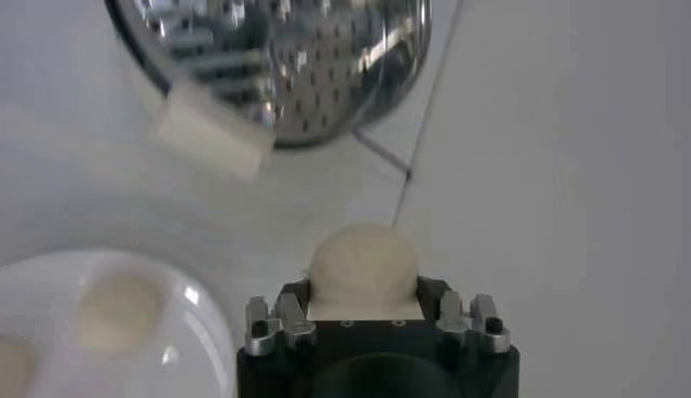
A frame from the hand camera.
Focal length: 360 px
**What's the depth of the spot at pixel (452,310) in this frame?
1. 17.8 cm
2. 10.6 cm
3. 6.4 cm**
1. 17.8 cm

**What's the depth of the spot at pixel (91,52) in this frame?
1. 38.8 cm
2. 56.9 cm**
1. 38.8 cm

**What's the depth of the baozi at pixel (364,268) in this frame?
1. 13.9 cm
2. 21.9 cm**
2. 21.9 cm

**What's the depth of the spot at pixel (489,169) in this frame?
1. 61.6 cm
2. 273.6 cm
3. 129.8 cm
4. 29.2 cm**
1. 61.6 cm

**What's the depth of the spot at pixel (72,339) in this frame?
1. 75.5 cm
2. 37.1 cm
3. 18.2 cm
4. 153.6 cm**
2. 37.1 cm

